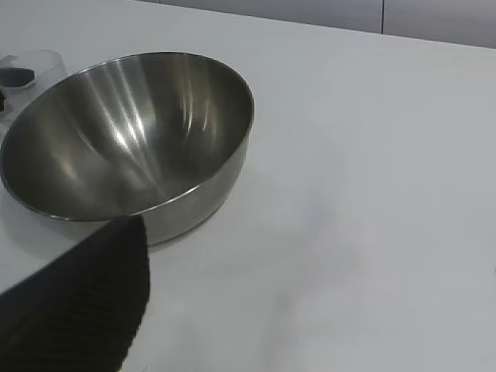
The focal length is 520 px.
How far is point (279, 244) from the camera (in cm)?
45.6
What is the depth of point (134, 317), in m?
0.113
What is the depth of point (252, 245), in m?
0.456
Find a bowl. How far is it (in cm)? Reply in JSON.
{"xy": [141, 133], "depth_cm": 53.6}
